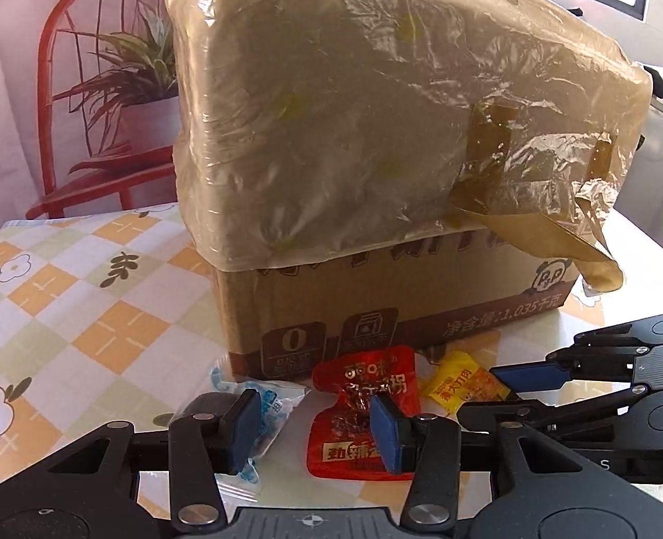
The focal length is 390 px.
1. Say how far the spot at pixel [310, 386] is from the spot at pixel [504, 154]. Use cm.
17.3
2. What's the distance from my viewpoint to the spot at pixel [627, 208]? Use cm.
111.9
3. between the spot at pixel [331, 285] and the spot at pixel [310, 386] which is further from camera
spot at pixel [310, 386]
